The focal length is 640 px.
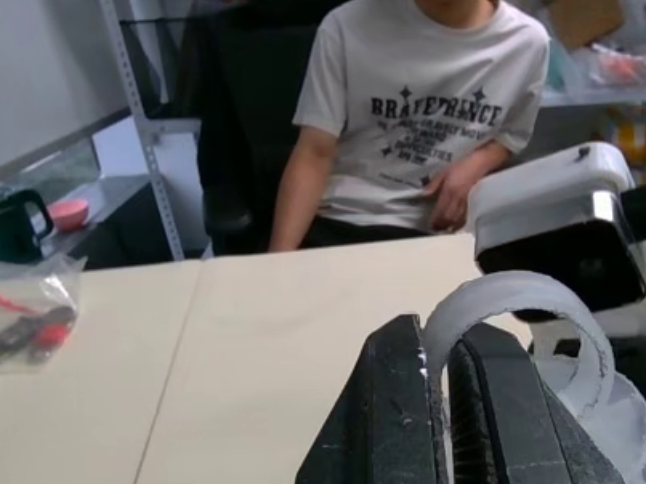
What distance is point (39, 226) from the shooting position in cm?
159.9

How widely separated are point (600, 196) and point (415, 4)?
97.7 centimetres

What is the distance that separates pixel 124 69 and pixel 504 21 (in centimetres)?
93.1

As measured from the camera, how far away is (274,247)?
44.68 inches

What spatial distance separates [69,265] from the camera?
0.666m

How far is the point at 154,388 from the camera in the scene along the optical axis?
537 mm

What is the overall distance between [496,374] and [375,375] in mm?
15

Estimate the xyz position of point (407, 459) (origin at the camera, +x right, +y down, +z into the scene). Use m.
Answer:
(0.009, 0.023, 0.065)

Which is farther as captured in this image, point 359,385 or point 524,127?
point 524,127

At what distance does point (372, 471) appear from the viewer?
63 millimetres

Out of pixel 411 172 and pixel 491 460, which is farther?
pixel 411 172

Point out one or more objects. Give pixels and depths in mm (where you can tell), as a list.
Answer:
- clear ring (520, 321)
- seated person (414, 77): 1106 mm

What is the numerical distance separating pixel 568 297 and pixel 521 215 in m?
0.104

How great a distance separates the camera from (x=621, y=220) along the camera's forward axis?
0.185m

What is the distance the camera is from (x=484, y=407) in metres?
0.072

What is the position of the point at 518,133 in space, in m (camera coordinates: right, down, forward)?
(0.381, -0.210, 1.222)

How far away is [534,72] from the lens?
1147mm

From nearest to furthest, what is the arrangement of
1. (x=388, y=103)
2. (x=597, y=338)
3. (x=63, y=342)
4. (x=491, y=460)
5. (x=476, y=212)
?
1. (x=491, y=460)
2. (x=597, y=338)
3. (x=476, y=212)
4. (x=63, y=342)
5. (x=388, y=103)
